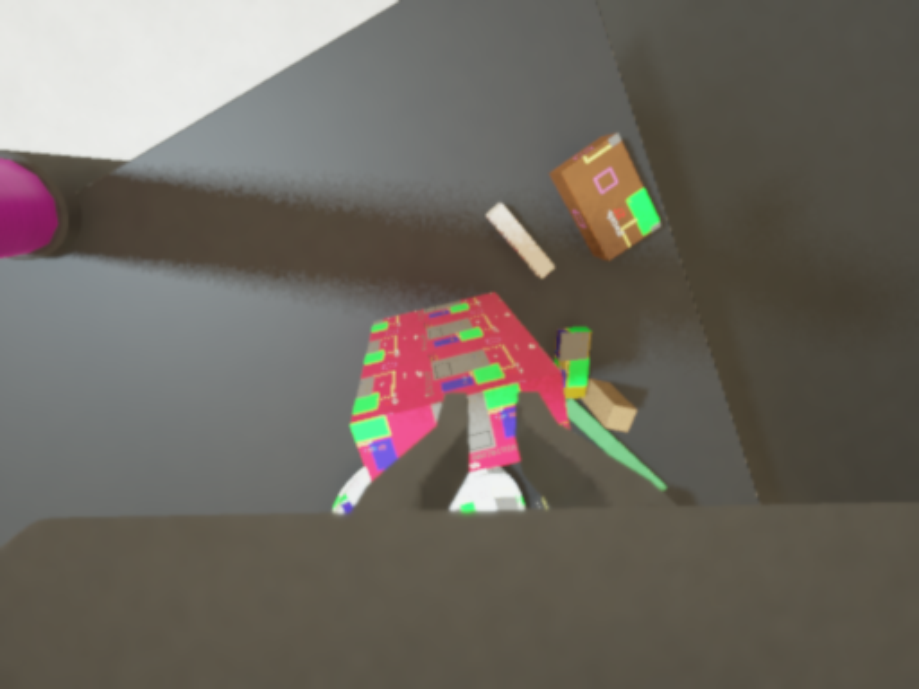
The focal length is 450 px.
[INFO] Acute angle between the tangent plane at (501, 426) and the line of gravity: 90 deg
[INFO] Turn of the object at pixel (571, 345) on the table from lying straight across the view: 89 deg
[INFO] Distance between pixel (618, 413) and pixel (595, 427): 0.077 meters
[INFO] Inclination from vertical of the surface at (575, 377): 90 deg
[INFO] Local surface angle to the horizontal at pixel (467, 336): 90 deg
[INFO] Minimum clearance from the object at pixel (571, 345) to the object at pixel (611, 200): 0.077 meters
